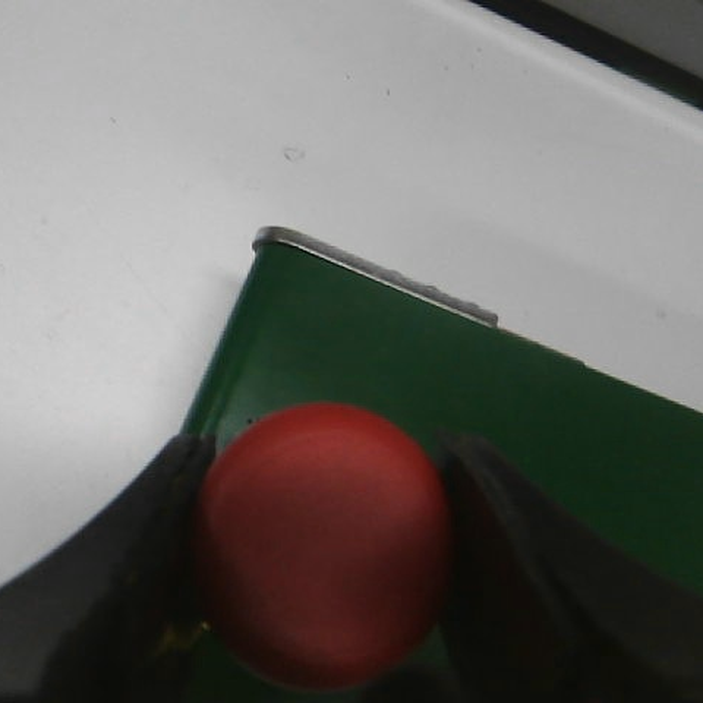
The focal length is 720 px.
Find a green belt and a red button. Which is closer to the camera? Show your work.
Green belt: pixel (437, 396), depth ~ 21.9 cm
Red button: pixel (327, 544), depth ~ 9.9 cm
Comparison: 9.9 < 21.9
Answer: red button
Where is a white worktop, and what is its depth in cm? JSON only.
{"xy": [41, 220], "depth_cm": 27.7}
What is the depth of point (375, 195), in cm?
31.1
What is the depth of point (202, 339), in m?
0.28
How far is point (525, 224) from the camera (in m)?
0.32
